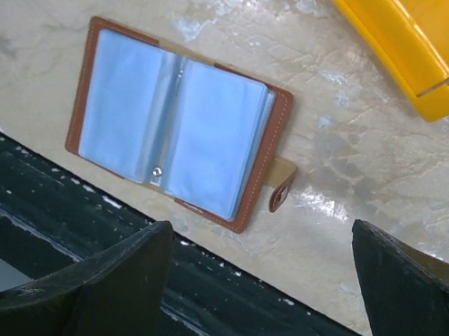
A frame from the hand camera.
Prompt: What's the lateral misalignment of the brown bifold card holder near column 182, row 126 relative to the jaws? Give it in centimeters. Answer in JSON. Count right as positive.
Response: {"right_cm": -5.3}

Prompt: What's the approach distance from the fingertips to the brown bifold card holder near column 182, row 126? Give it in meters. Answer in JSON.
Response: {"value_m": 0.103}

